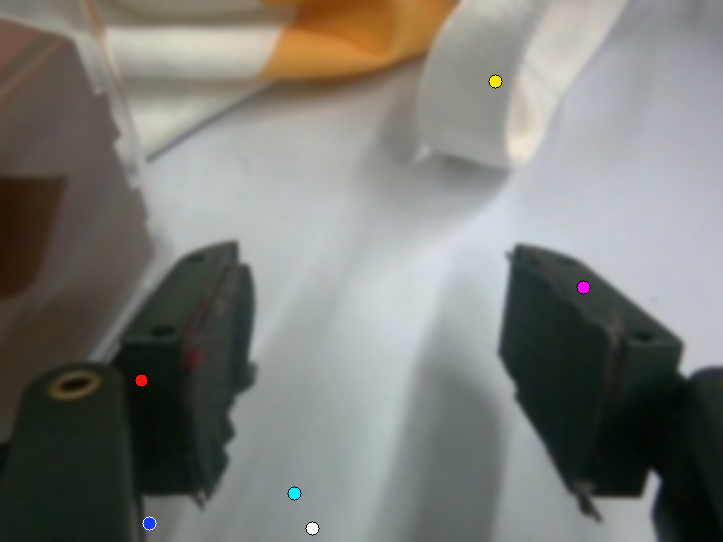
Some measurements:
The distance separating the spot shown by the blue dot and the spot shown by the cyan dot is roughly 2.7 cm.
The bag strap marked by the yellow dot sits 11.4 cm from the camera.
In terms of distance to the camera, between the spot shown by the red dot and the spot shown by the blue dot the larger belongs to the spot shown by the blue dot.
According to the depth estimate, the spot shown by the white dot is 9.8 cm from the camera.
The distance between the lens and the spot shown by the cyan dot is 10.1 cm.
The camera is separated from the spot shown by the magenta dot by 8.2 cm.
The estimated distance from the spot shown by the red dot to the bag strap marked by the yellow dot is 9.0 cm.
